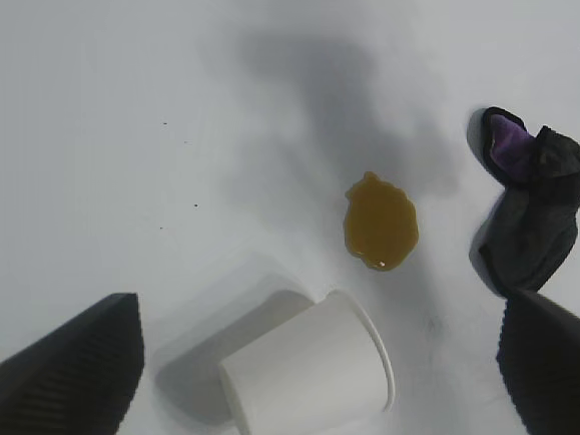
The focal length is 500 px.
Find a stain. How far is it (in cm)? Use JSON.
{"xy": [382, 224], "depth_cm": 36.8}
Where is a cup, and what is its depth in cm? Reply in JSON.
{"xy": [306, 371], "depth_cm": 27.4}
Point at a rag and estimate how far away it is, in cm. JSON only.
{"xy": [533, 211], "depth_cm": 41.3}
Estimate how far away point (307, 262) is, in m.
0.336
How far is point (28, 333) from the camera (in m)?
0.257
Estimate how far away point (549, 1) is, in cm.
48.9
